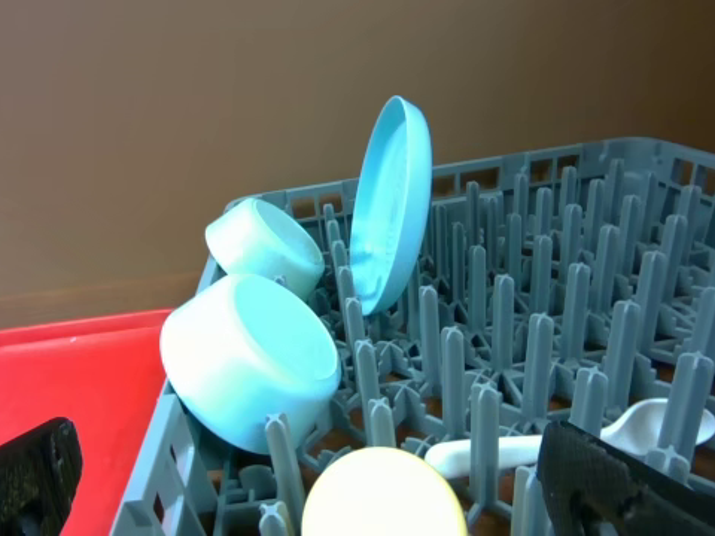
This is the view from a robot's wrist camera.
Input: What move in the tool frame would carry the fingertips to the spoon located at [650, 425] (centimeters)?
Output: 19.4 centimetres to the right; 12.5 centimetres down; 14.1 centimetres forward
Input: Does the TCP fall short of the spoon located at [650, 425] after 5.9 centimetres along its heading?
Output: yep
